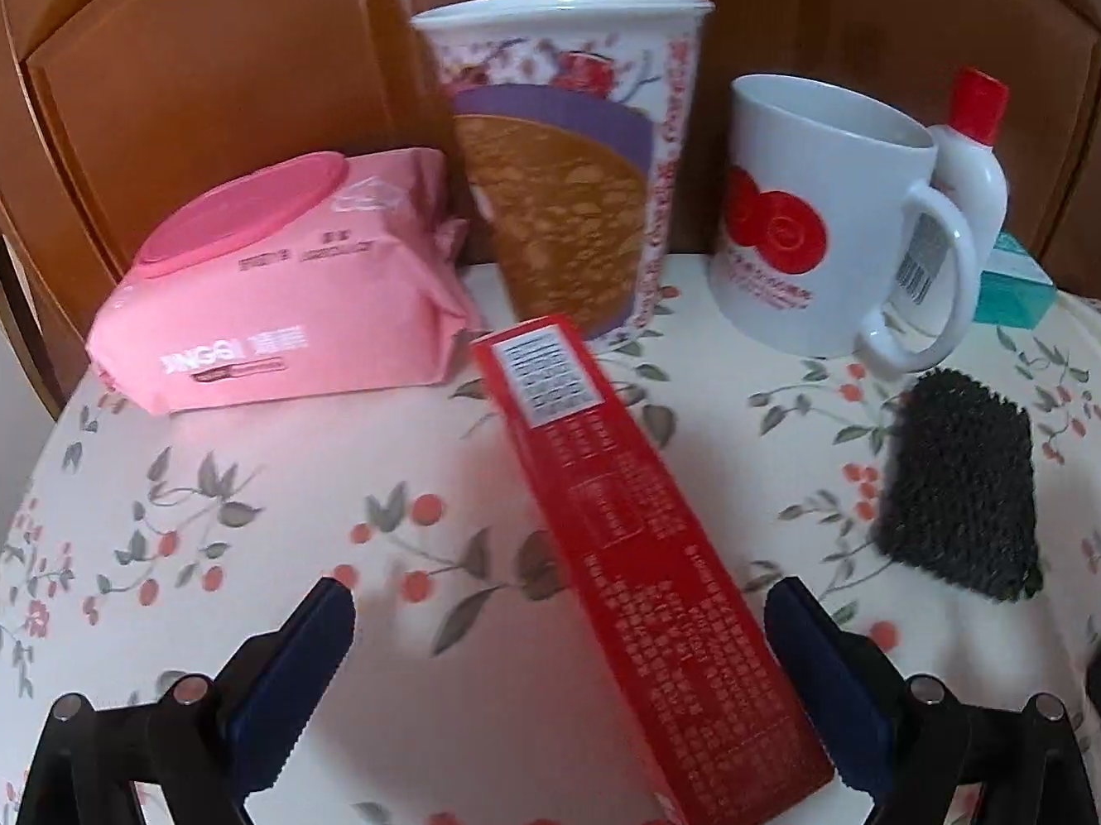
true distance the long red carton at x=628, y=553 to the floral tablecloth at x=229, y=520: 0.151 m
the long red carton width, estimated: 0.030 m
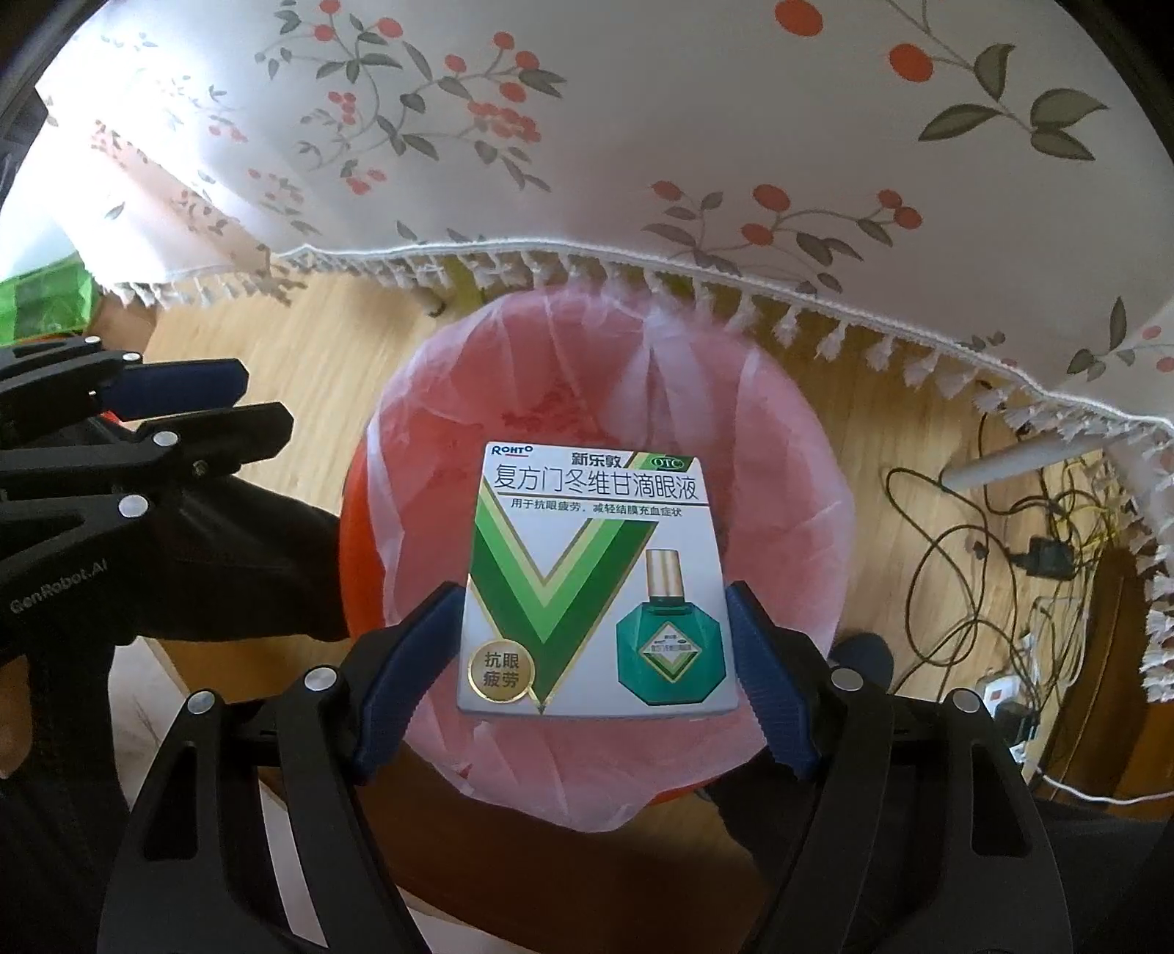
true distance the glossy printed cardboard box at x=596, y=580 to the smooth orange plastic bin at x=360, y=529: 0.207 m
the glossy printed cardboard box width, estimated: 0.067 m
